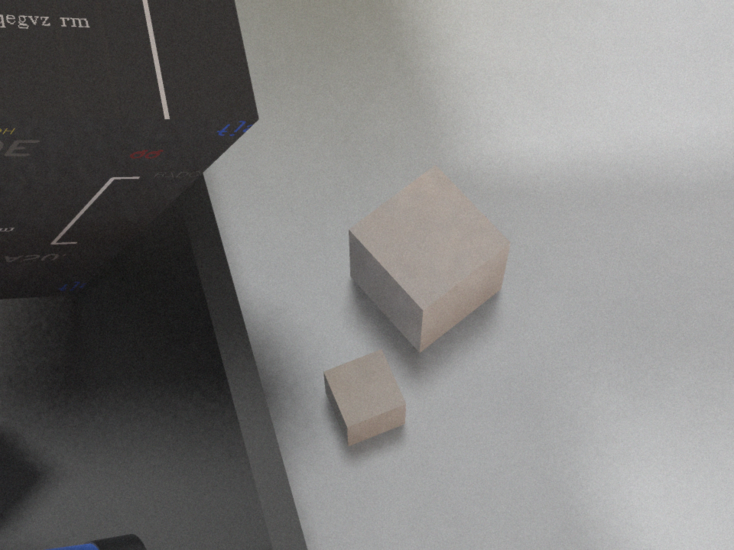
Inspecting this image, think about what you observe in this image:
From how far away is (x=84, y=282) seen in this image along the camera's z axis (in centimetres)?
60.0

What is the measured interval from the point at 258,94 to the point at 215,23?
0.638ft

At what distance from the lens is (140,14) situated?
45.2 cm

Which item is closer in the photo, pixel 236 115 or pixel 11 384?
pixel 236 115

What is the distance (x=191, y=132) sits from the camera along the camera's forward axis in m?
0.46

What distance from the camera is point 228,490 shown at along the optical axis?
1.899 ft

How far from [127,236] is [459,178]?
16.6cm

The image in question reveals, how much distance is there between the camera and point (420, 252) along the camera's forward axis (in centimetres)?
57.4

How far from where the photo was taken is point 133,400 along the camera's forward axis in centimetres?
59.5

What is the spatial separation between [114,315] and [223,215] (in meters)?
0.07

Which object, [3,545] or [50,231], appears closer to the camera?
[50,231]

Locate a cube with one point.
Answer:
(427,257)

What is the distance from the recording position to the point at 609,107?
65.7 cm

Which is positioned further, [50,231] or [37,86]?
[50,231]

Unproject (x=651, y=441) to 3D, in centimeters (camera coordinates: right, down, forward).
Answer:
(11.9, 7.0, 59.0)

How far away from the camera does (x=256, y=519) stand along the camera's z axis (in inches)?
22.59

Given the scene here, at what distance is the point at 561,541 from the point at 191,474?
15.4cm

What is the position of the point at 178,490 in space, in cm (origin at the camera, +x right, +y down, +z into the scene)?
(-7.7, 8.8, 57.9)
